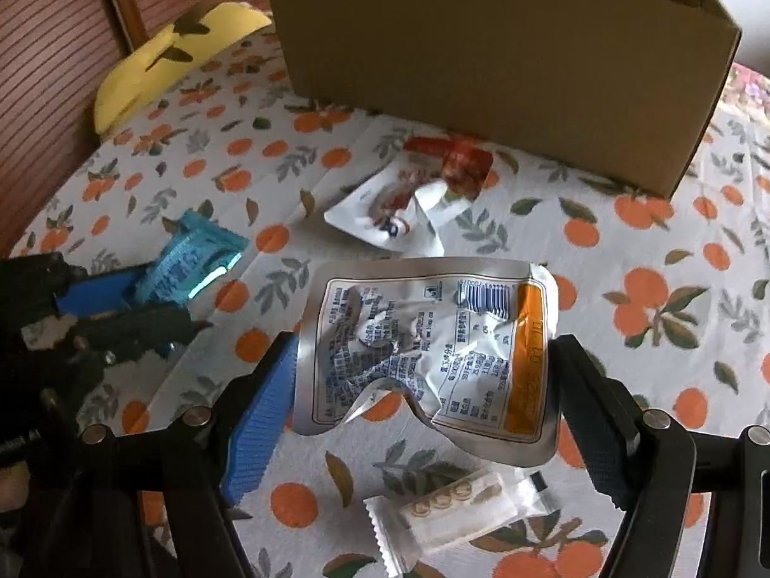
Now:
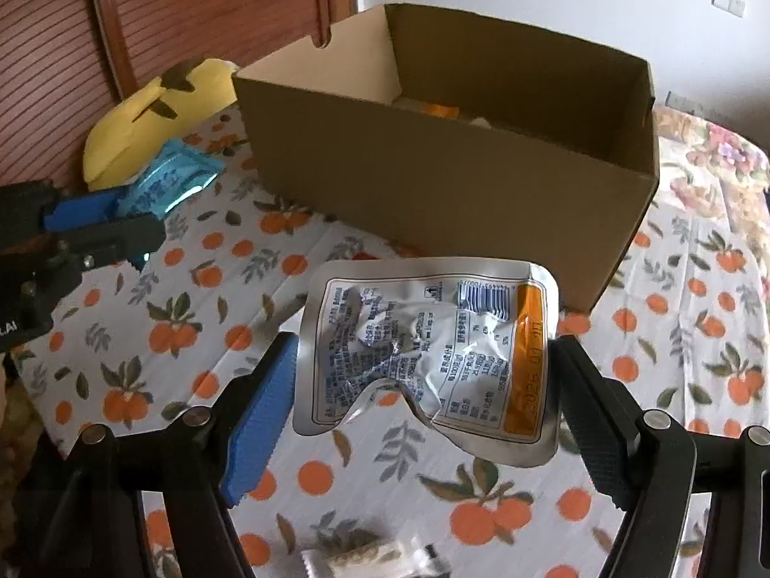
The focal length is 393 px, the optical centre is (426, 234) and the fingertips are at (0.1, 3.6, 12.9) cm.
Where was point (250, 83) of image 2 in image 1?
out of view
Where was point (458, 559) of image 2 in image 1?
[568, 490]
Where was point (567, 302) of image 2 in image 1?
[648, 184]
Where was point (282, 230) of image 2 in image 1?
[319, 128]
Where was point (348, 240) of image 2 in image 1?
[396, 131]
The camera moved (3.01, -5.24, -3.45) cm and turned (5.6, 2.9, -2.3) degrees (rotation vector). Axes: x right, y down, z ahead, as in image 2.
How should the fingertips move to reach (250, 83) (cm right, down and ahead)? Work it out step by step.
Match in image 1: out of view, so can't triangulate
Depth ≈ 25.5 cm
Right of the camera ≈ -13.1 cm
Down from the camera ≈ -11.2 cm
From the fingertips = (right, down, depth) − fingertips = (-13.1, -11.2, 25.5) − (0.1, 3.6, 12.9) = (-13.2, -14.8, 12.6) cm
Is that point where the fingertips would close? no
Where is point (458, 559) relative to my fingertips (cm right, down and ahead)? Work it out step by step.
Match in image 1: (568, 490)
Lens distortion: too large to triangulate
Depth ≈ 15.2 cm
Right of the camera ≈ 1.7 cm
Down from the camera ≈ 17.0 cm
From the fingertips = (right, down, depth) − fingertips = (1.7, 17.0, 15.2) − (0.1, 3.6, 12.9) = (1.6, 13.4, 2.3) cm
Is that point where the fingertips would close? no
